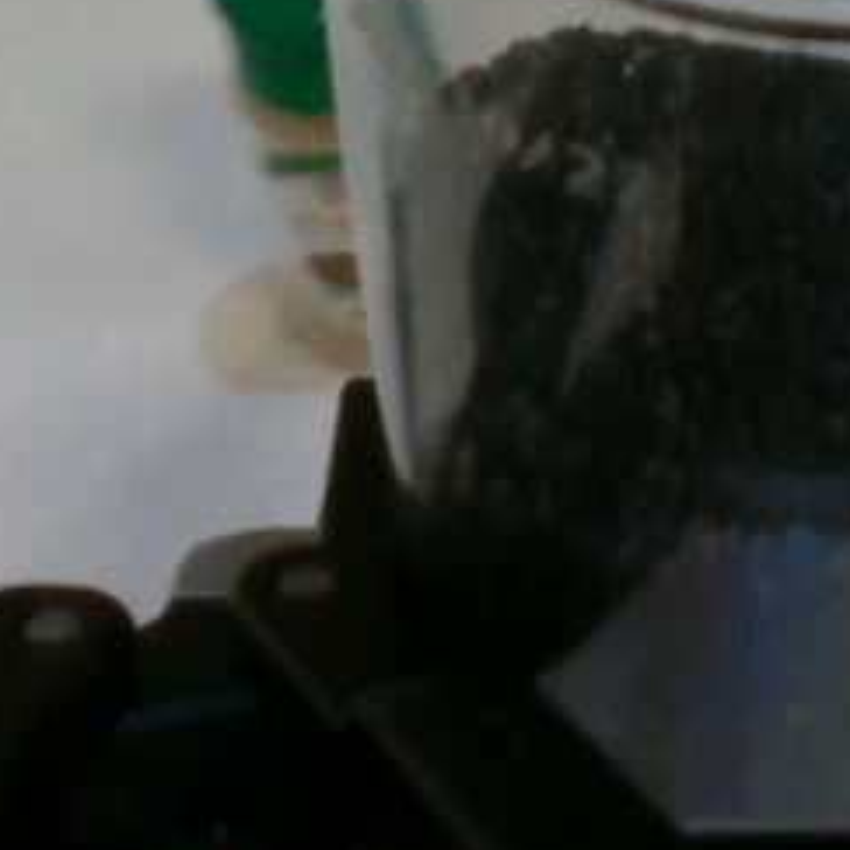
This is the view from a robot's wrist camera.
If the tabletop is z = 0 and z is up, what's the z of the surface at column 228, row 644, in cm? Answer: 23.2
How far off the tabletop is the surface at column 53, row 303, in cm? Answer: 0.0
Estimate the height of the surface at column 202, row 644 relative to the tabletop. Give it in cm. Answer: 23.2
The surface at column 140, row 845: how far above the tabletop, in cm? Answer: 23.0
